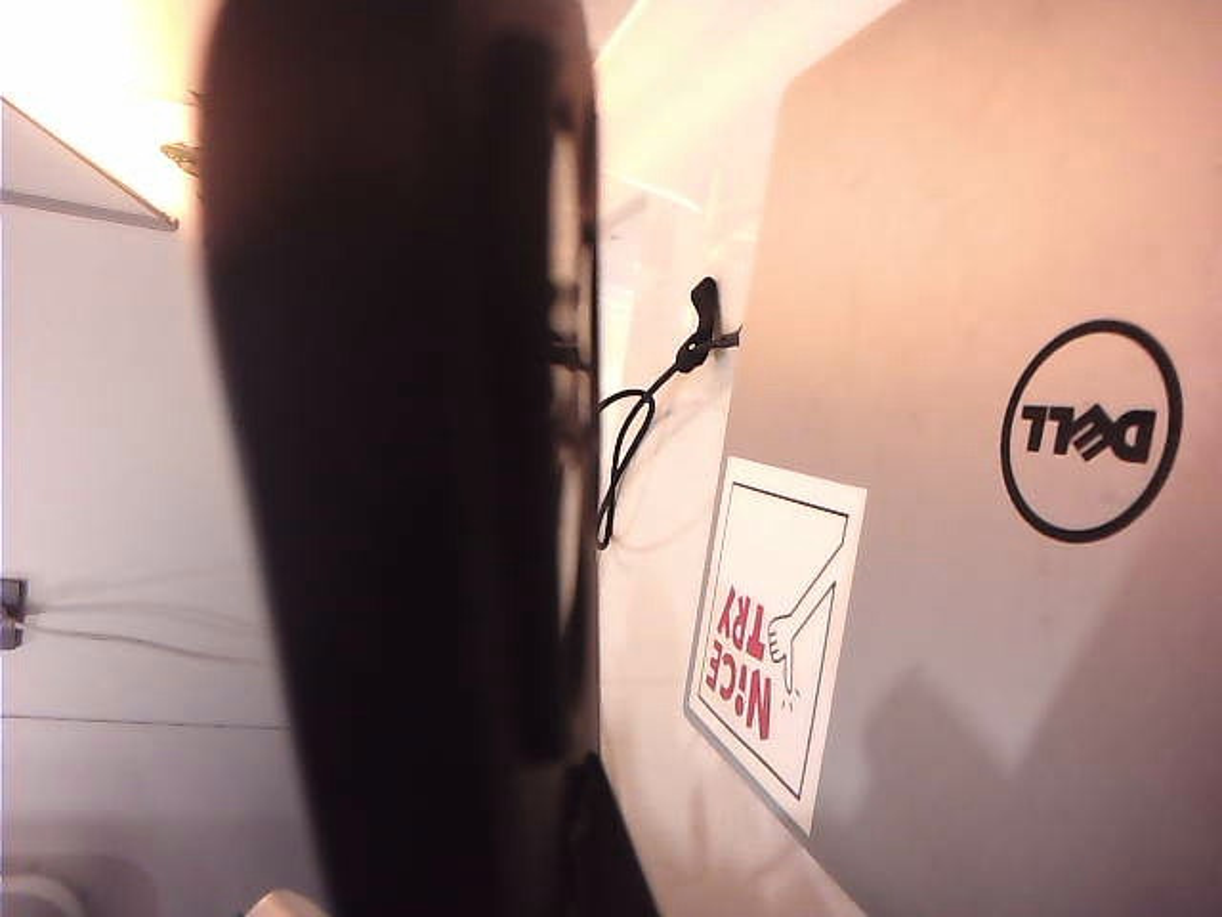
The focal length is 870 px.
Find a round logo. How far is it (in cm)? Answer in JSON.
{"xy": [1093, 425], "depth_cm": 15.4}
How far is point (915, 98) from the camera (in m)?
0.22
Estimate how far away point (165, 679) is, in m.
1.09
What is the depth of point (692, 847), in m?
0.34
